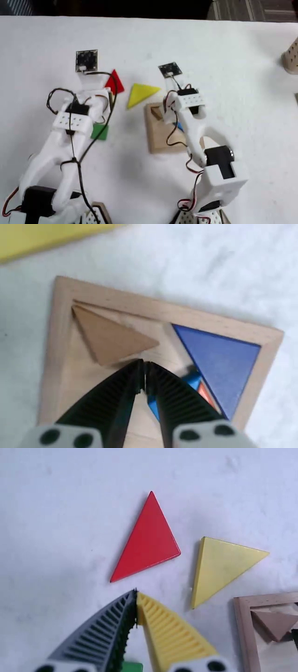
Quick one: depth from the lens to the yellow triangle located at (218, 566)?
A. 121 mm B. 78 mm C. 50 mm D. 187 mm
D.
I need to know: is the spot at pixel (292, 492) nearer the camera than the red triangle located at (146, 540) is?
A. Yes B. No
B.
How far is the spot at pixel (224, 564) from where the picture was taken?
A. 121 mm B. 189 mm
B.
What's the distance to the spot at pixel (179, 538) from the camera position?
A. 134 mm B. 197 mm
B.
